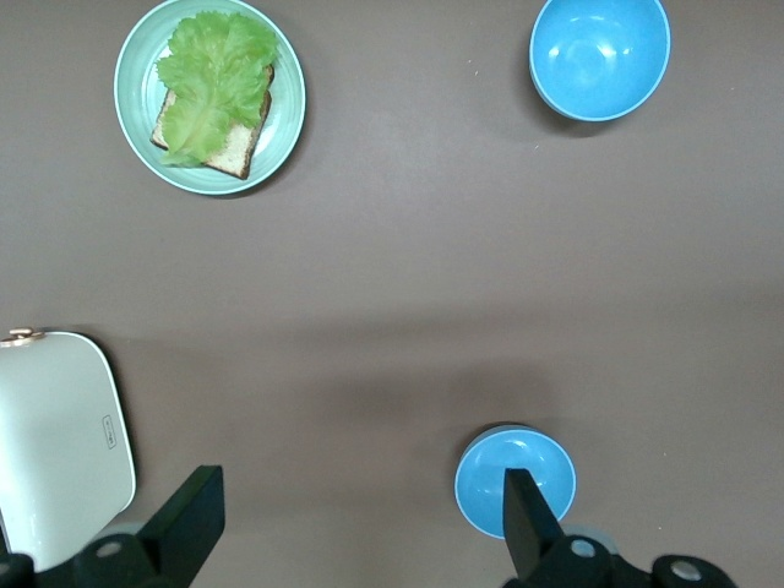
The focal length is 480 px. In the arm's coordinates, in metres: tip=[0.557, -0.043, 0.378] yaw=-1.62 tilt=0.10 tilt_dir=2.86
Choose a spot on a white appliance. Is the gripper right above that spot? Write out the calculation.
White appliance: pixel (66, 459)
Where the gripper would land: (394, 292)
Offset right in the picture ≈ -0.319 m
Offset up in the picture ≈ -0.142 m
Picture right, in the arm's axes = (cos(yaw), sin(yaw)) = (cos(-1.62), sin(-1.62)) = (-0.049, -0.999)
Picture up, in the arm's axes = (-sin(yaw), cos(yaw)) = (0.999, -0.049)
Move = offset right × picture right + offset up × picture up = -0.319 × (-0.049, -0.999) + (-0.142) × (0.999, -0.049) = (-0.126, 0.326) m
Target = tip + move = (0.557, -0.043) + (-0.126, 0.326) = (0.431, 0.283) m
Distance to move = √((-0.126)² + 0.326²) = 0.350 m
Lined up (within 0.02 m)? 0.350 ≥ 0.02, so no
